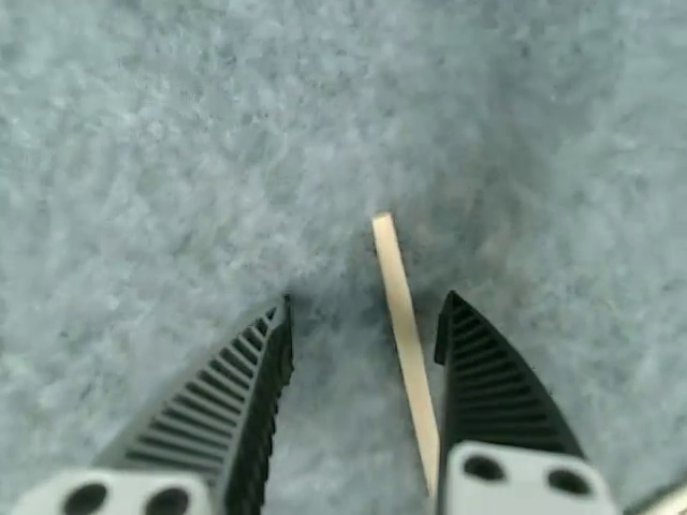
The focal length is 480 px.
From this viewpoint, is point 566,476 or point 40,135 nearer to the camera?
point 566,476

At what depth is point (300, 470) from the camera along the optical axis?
5.29 inches

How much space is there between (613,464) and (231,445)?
13.3cm

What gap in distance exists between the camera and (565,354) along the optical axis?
0.145 m

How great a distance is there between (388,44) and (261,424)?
9.2cm

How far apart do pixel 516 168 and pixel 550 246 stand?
2.5 cm

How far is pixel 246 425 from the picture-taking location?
8.9 centimetres

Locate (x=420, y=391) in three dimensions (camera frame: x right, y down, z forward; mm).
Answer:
(22, 37, 135)

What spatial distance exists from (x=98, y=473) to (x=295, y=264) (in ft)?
0.216

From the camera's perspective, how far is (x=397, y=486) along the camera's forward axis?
0.141m

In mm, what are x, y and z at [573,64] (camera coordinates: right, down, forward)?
(62, -51, 129)

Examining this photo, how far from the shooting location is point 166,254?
121mm

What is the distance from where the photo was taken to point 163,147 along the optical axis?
4.60 inches

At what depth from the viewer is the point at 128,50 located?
0.367 feet

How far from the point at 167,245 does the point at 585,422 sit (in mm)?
134

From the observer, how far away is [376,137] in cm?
12.3

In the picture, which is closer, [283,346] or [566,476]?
[566,476]

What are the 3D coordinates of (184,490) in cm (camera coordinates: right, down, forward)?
(-2.3, 3.4, 7.2)

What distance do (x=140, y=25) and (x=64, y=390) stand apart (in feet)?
0.299

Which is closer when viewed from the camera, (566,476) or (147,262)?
(566,476)

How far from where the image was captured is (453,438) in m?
0.085
